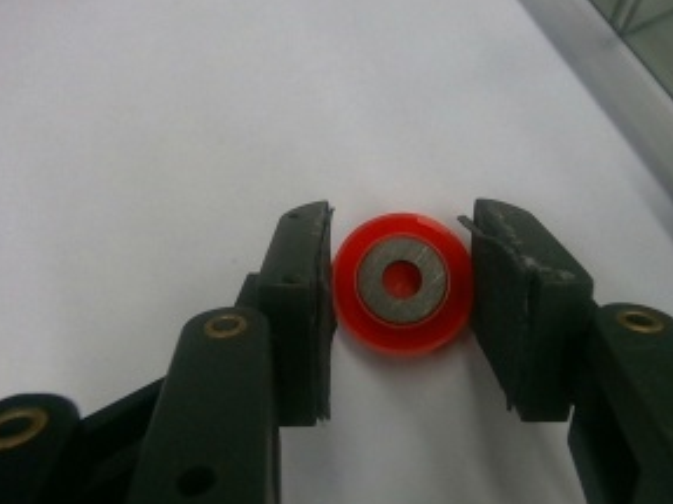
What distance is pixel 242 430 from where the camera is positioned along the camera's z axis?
2.12 inches

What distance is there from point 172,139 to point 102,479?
92mm

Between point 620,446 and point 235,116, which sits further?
point 235,116

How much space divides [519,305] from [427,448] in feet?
0.136

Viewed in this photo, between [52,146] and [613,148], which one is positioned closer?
[613,148]

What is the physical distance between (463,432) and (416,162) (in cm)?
6.0

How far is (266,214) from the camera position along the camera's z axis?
12.2cm

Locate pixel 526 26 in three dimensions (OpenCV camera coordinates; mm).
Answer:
(48, -57, 125)

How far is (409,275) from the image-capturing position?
9.1 cm

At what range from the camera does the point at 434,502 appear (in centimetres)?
9.6

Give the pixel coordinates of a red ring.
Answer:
[404, 282]

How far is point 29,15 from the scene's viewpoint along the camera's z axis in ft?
0.514

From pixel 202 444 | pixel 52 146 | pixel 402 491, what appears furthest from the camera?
pixel 52 146

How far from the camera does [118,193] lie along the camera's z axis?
0.431 ft

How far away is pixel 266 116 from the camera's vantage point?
13.1 centimetres

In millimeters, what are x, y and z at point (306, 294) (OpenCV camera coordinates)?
(-4, 6, 74)

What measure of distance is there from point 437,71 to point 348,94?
0.023m

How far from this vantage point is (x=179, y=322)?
0.117m
